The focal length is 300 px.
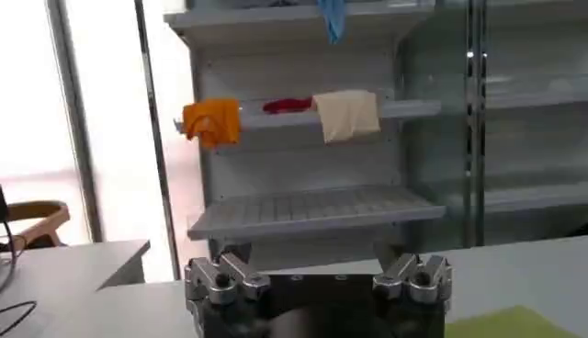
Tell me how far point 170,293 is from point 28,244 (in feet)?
3.743

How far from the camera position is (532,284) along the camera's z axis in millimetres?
464

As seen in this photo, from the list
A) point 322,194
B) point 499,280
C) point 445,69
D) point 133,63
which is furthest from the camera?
point 133,63

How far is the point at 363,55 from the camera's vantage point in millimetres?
1362

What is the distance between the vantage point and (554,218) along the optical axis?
145.4 cm

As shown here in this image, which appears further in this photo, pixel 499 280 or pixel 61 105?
pixel 61 105

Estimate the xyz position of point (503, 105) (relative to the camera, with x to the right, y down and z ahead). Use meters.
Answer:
(0.720, -0.234, 1.040)

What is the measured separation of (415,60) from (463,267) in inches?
37.22

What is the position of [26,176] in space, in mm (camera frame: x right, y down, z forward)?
(-1431, 21, 1601)

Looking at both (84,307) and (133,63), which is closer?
(84,307)

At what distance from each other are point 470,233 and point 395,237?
48.5cm

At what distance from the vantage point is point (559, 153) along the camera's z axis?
141.7 centimetres

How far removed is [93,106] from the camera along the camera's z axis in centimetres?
154.9

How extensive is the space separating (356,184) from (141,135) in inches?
44.42

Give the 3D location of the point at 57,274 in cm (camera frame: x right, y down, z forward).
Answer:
(-49.3, 21.0, 62.3)

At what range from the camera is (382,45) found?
136.0cm

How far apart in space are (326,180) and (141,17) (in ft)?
3.069

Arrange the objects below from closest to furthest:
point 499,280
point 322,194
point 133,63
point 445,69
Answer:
1. point 499,280
2. point 445,69
3. point 322,194
4. point 133,63

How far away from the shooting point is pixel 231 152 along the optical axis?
135.9cm

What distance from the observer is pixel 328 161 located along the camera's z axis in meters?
1.393

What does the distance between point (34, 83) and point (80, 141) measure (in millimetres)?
364

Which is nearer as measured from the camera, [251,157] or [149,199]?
[251,157]

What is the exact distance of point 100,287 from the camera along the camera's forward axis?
558 millimetres
